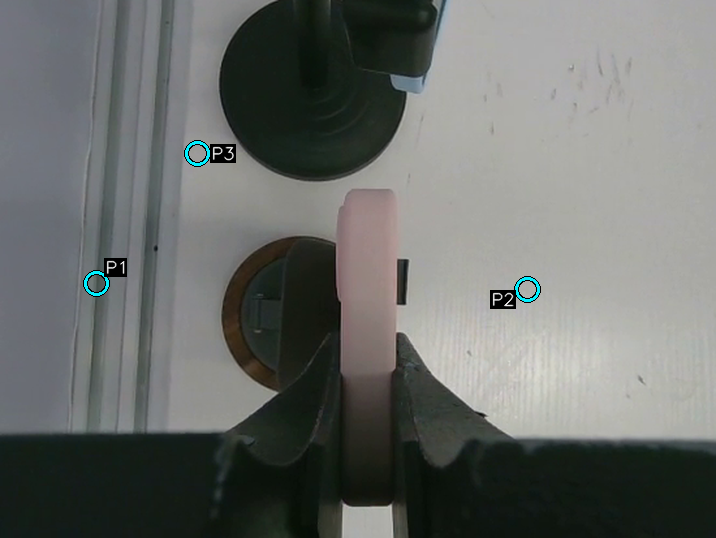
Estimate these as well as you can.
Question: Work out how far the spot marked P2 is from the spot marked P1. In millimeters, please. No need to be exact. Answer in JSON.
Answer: {"value_mm": 265}

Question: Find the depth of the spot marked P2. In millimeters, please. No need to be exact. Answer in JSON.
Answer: {"value_mm": 316}

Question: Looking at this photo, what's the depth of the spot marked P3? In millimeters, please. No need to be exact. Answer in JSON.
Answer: {"value_mm": 315}

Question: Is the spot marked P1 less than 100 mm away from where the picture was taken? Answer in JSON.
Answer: {"value": false}

